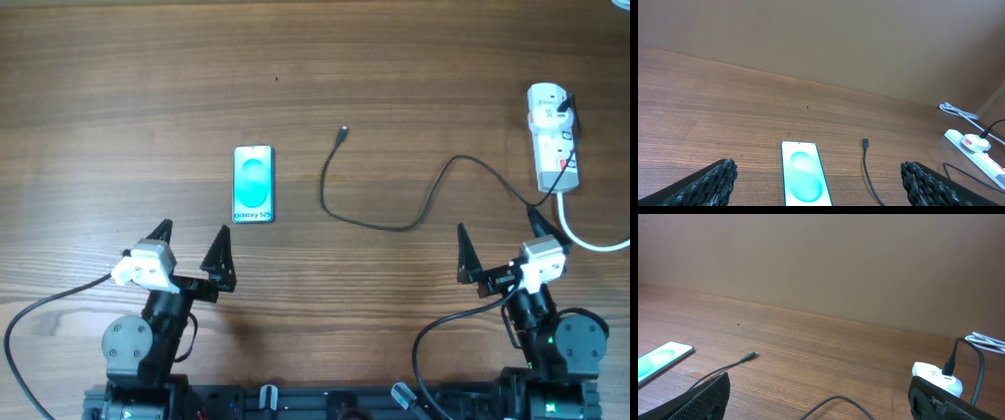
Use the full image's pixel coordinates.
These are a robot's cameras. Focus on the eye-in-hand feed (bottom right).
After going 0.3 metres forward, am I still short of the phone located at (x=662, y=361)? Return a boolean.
false
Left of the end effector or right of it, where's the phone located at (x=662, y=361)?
left
